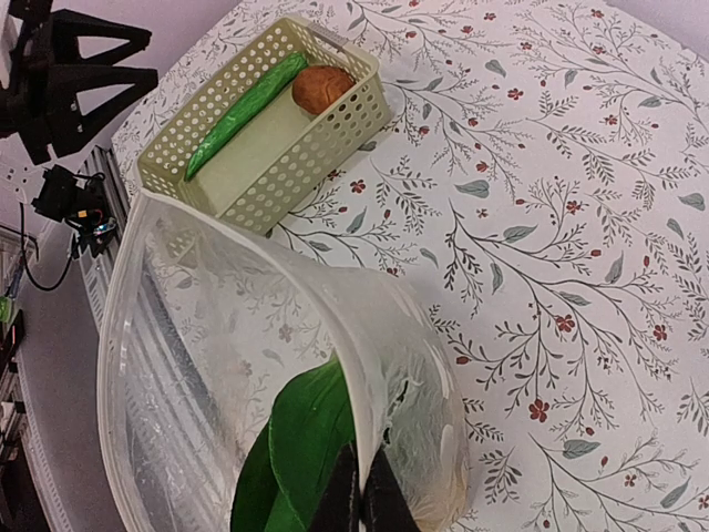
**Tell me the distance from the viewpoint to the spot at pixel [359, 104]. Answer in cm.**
35.4

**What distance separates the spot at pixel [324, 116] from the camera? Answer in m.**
0.335

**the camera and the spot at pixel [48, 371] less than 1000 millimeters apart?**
Yes

